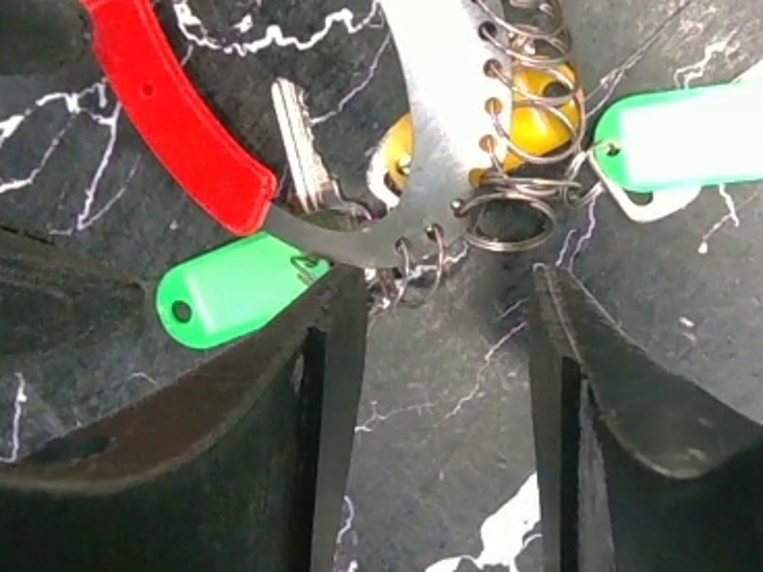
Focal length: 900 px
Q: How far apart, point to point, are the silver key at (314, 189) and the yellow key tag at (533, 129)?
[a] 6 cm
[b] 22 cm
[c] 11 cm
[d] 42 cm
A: a
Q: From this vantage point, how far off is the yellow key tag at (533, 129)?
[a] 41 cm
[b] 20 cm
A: b
